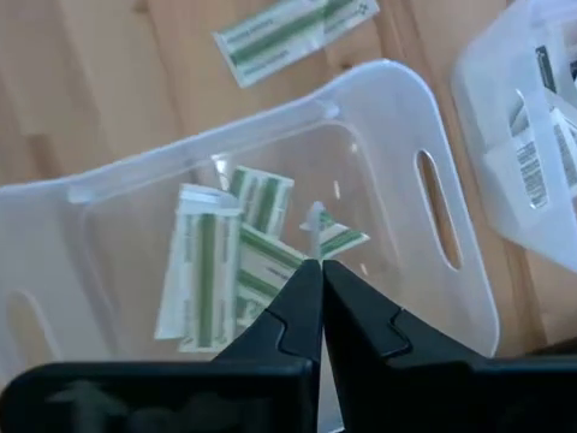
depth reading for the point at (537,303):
246 millimeters.
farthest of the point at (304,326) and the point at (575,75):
The point at (575,75).
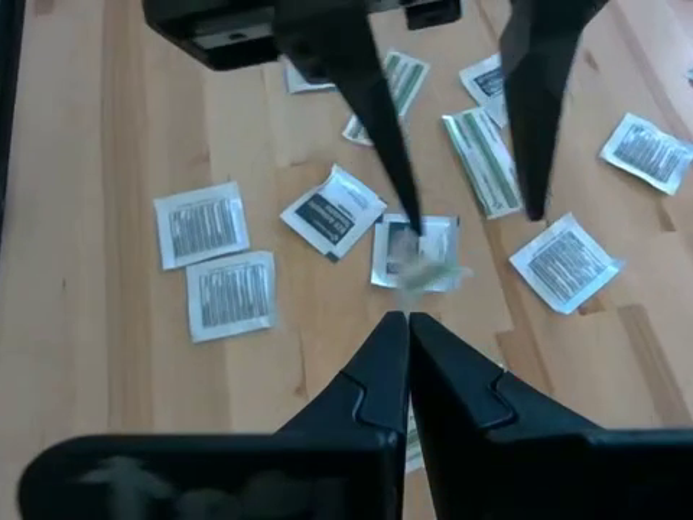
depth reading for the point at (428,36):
375 millimeters.
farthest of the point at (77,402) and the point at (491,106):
The point at (491,106).
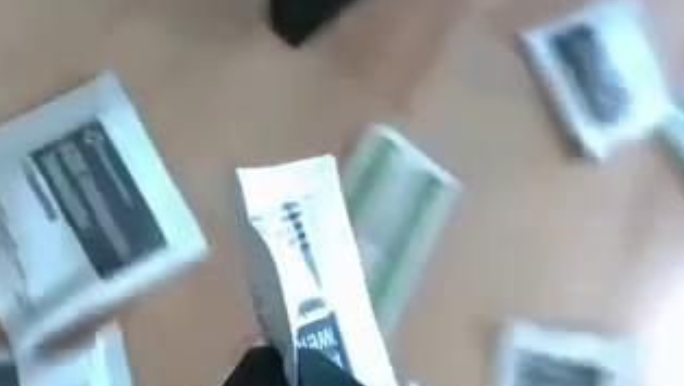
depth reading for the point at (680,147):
291 millimeters.
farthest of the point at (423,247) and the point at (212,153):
The point at (423,247).
